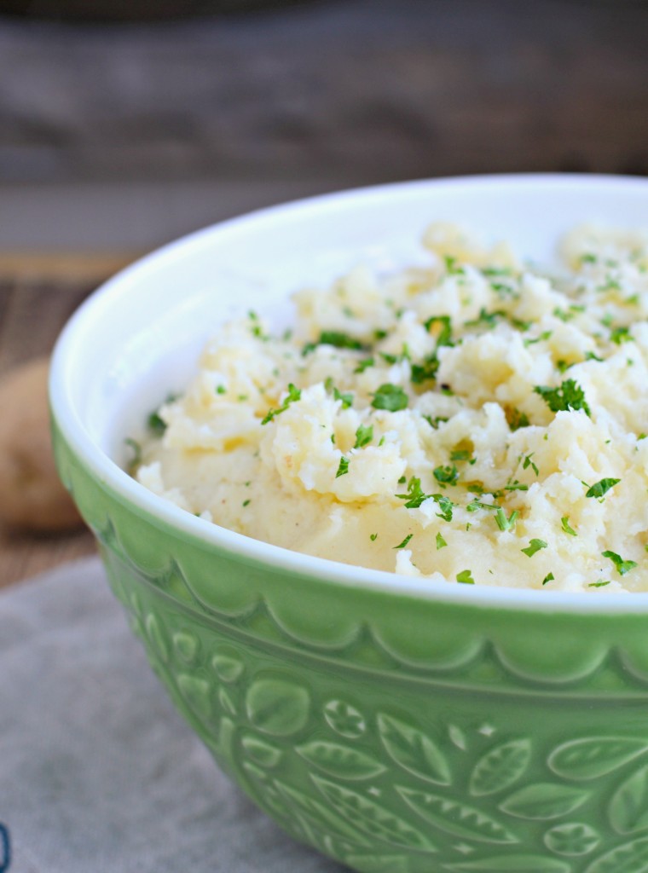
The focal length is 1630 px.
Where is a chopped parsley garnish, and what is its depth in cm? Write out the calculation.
Location: (564, 396)
Endpoints: (534, 390), (586, 401)
Size in pixels = √((586 - 534)² + (401 - 390)²) = 53 px
Real size ≈ 1.1 cm
Depth = focal length · real size / size in pixels = 1630 · 1.1 / 53 = 33.8 cm
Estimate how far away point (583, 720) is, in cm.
29.3
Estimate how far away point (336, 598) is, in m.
0.290
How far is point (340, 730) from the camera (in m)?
0.312
